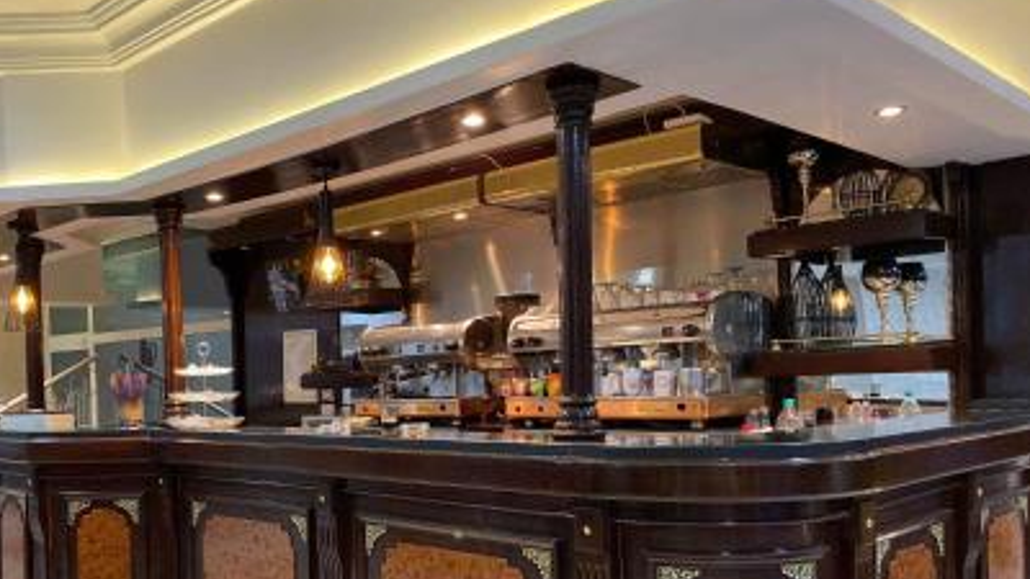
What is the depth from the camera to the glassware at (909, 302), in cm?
472.7
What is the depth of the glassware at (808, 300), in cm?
495.7
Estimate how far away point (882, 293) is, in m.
4.754
